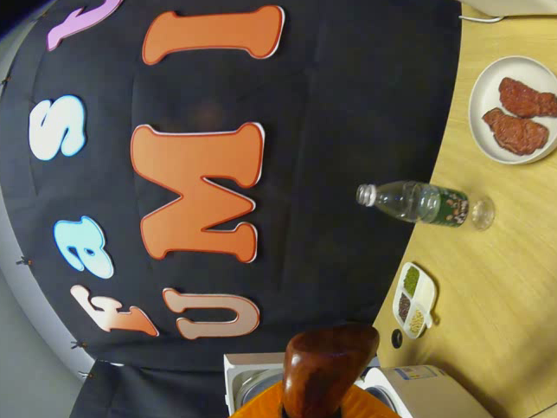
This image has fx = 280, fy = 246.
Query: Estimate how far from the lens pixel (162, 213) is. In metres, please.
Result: Estimated at 0.631 metres.
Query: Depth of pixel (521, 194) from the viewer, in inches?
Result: It's 11.3 inches away.
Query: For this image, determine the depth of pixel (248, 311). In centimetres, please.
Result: I'd say 73.6 centimetres.
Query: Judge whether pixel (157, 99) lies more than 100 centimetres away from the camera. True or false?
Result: False.
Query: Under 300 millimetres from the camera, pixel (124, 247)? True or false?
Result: False.
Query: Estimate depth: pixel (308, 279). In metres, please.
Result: The depth is 0.715 metres.
